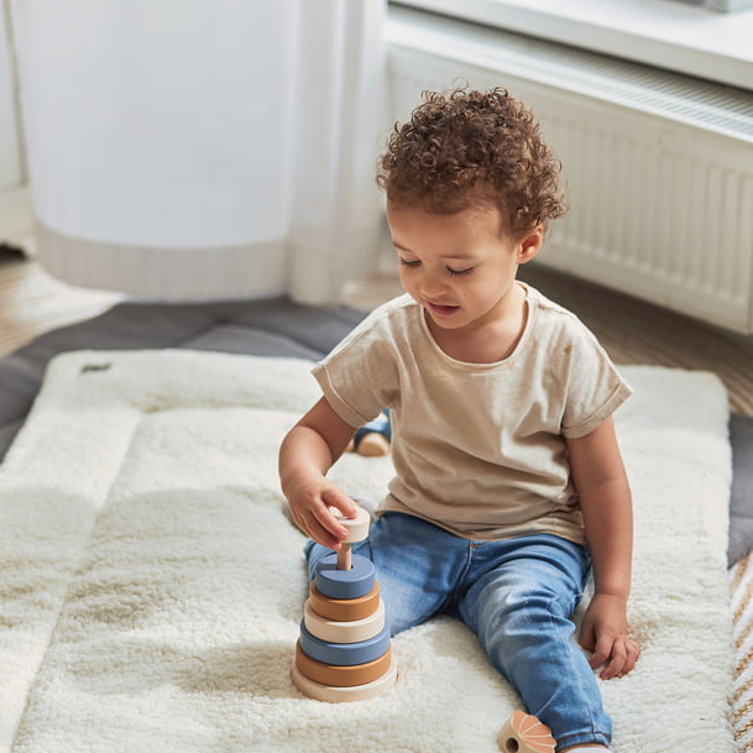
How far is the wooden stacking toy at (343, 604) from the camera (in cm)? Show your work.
Opposite edges: (337, 513), (369, 698)
Real size: about 17.5 cm
Apparent size = sqrt((369 - 337)^2 + (698 - 513)^2) = 188 px
Focal length: about 1260 px
Depth = focal length * real size / apparent size = 1260 * 17.5 / 188 = 117.3 cm
